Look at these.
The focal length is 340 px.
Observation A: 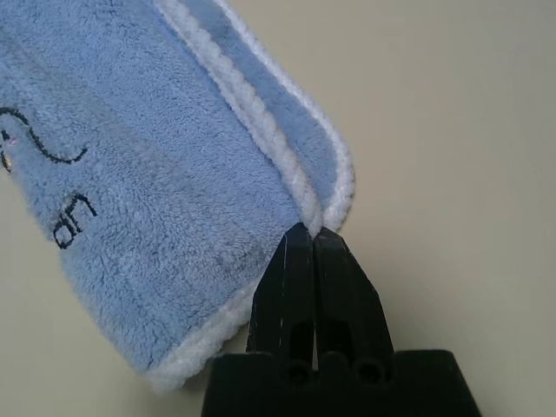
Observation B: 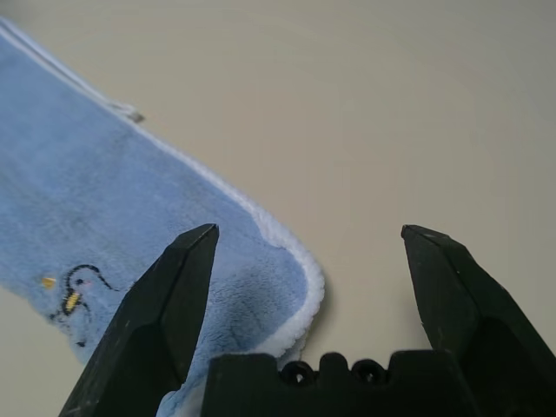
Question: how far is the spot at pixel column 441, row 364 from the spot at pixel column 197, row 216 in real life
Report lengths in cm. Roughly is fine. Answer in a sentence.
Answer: Between the spot at pixel column 197, row 216 and the spot at pixel column 441, row 364, the distance is 14 cm.

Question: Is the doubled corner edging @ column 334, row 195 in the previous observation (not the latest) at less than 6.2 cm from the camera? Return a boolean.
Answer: False

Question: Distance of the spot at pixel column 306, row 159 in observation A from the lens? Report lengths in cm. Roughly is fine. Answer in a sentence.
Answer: The spot at pixel column 306, row 159 in observation A appears at a camera distance of 14 cm.

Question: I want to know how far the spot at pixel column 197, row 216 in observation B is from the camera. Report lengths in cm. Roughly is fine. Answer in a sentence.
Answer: The distance between the lens and the spot at pixel column 197, row 216 in observation B is 18 cm.

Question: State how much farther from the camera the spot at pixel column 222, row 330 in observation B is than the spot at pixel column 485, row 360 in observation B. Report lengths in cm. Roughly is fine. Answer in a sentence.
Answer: The range offset of the spot at pixel column 222, row 330 in observation B beyond the spot at pixel column 485, row 360 in observation B is 7 cm.

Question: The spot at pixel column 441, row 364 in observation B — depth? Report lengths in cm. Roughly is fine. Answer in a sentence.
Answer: The spot at pixel column 441, row 364 in observation B lies at roughly 6 cm from the camera.

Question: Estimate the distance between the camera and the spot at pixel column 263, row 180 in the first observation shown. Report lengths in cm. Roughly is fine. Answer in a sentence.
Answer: The photo places the spot at pixel column 263, row 180 in the first observation shown at a depth of 14 cm.

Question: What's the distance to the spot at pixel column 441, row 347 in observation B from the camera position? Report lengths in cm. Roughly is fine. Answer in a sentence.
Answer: The z-distance from the camera to the spot at pixel column 441, row 347 in observation B is 9 cm.

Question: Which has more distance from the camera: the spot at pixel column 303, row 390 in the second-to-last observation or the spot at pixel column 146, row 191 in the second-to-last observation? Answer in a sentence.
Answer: Measured from the camera, the farther of the spot at pixel column 146, row 191 in the second-to-last observation and the spot at pixel column 303, row 390 in the second-to-last observation is the spot at pixel column 146, row 191 in the second-to-last observation.

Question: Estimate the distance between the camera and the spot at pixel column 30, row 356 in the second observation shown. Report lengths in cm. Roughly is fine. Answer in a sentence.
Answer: The spot at pixel column 30, row 356 in the second observation shown lies at roughly 14 cm from the camera.

